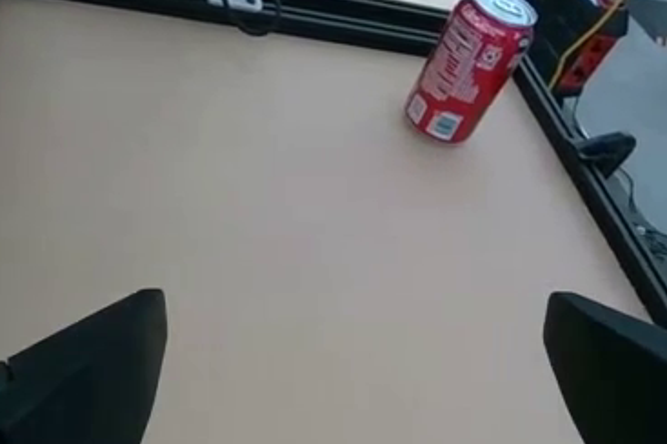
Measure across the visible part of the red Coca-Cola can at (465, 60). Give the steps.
True size ≈ 6.1 cm
Edge pixels: (438, 44), (504, 84)
Size in pixels = √((504 - 438)² + (84 - 44)²) = 77 px
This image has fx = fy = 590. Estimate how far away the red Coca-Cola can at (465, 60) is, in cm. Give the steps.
Depth = focal length × true size / size in pixels = 590 × 6.1 / 77 = 46.7 cm
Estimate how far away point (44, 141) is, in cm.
39.7
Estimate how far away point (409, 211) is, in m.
0.45
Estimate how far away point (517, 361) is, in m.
0.39
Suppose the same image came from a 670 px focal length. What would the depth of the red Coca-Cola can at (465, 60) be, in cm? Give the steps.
Depth = focal length × true size / size in pixels = 670 × 6.1 / 77 = 53.1 cm
